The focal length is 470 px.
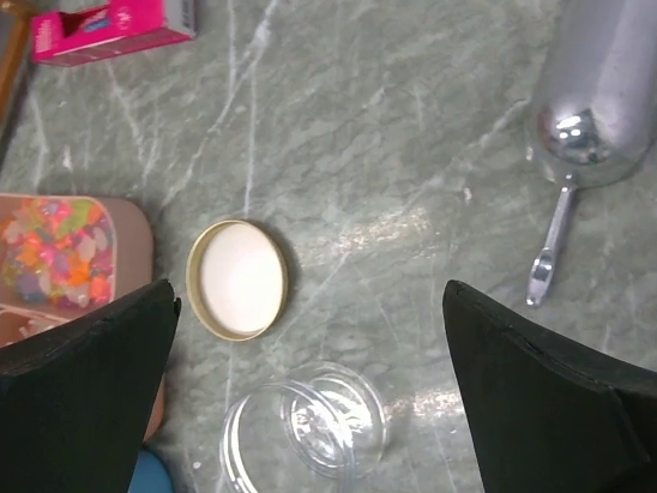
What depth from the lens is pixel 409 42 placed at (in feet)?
0.93

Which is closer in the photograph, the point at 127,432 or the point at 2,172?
the point at 127,432

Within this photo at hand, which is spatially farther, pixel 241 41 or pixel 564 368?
pixel 241 41

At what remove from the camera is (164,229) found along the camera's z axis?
38.1 centimetres

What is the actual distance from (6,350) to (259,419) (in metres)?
0.28

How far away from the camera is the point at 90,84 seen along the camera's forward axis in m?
0.42

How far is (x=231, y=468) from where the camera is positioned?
0.36 meters

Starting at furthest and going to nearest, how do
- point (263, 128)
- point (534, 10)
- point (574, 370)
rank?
point (263, 128), point (534, 10), point (574, 370)

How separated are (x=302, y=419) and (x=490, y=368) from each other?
242mm

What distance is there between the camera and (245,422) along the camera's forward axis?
0.35 metres

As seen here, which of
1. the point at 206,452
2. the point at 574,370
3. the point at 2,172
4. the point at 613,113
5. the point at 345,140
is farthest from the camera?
the point at 2,172

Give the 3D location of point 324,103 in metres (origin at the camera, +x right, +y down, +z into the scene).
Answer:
(-0.003, -0.095, 0.312)

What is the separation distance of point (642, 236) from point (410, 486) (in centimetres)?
19.5

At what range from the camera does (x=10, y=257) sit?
17.28 inches

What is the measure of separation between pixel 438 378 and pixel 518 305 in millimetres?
65

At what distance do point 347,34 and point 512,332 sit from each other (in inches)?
10.11

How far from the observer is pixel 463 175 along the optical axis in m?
0.27

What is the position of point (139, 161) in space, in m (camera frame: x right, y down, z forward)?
(-0.159, -0.072, 0.392)

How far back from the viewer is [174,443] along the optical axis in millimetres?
384

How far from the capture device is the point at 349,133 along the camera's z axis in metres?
0.30

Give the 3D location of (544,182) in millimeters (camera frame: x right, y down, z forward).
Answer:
(117, -34, 255)

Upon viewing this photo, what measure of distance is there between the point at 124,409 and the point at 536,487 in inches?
3.61

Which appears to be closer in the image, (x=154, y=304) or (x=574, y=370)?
(x=574, y=370)
